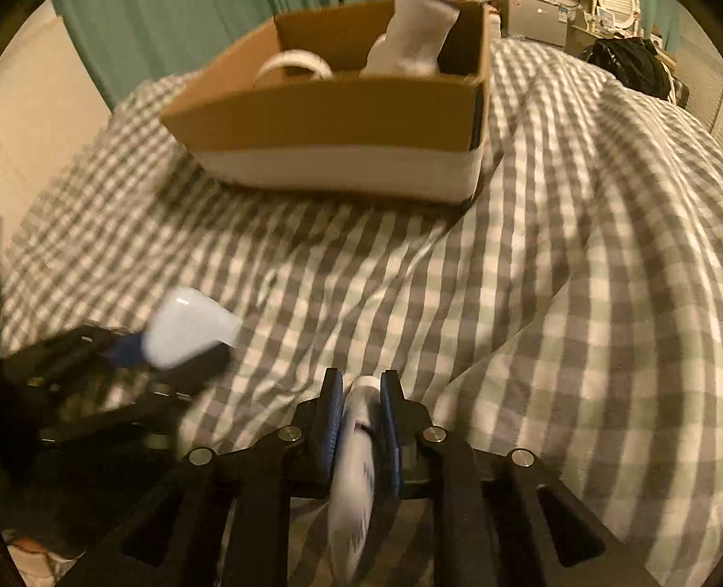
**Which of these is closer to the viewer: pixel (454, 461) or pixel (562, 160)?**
Pixel (454, 461), it seems.

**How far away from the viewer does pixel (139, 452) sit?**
The depth is 7.1 cm.

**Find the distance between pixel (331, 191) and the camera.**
Roughly 19.7 cm.

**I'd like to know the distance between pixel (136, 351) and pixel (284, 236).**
I get 12.6 cm.

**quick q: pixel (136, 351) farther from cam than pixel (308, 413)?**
yes

